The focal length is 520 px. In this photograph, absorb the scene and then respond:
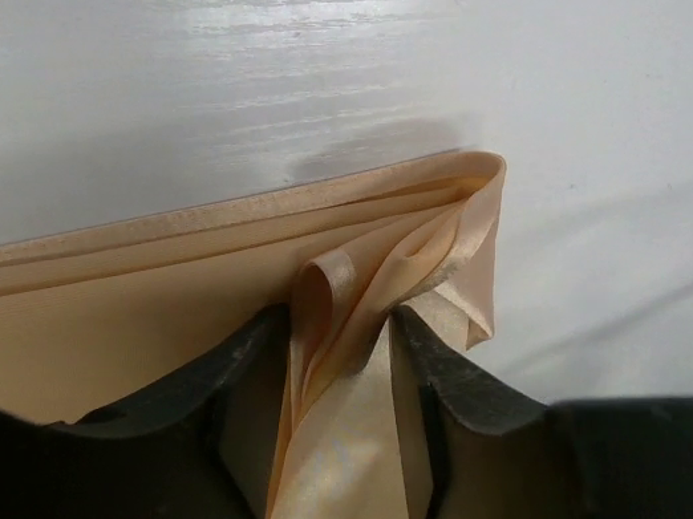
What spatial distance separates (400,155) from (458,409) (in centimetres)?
9.4

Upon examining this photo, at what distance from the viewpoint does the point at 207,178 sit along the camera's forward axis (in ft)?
0.425

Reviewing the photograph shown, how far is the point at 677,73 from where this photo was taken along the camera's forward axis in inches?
7.63

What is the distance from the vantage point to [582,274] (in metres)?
0.217

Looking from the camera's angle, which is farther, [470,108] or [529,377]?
[529,377]

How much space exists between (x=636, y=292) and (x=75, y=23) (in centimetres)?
24.6

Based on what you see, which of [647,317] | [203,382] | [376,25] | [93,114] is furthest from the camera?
[647,317]

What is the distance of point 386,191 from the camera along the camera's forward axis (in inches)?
5.96

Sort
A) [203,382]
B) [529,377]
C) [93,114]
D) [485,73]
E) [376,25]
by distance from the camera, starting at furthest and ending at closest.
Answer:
[529,377] → [485,73] → [376,25] → [93,114] → [203,382]

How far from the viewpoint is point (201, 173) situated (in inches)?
5.05

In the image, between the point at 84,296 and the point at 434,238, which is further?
the point at 434,238

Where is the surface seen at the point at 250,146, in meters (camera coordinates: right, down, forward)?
(-0.024, -0.028, 0.131)

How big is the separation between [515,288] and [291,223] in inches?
4.03

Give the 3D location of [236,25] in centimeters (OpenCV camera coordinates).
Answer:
(-2.5, -5.3, 11.9)

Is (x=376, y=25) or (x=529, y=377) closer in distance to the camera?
(x=376, y=25)

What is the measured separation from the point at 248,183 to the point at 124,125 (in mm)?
32

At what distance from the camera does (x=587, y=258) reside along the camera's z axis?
0.214 meters

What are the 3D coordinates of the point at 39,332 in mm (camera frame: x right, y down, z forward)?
(-72, 17, 122)

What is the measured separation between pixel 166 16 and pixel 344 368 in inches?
4.25

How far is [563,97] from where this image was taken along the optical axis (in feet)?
0.566

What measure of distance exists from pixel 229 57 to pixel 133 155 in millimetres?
32

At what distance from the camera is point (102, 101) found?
0.113m

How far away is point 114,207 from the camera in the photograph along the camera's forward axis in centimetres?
12.2
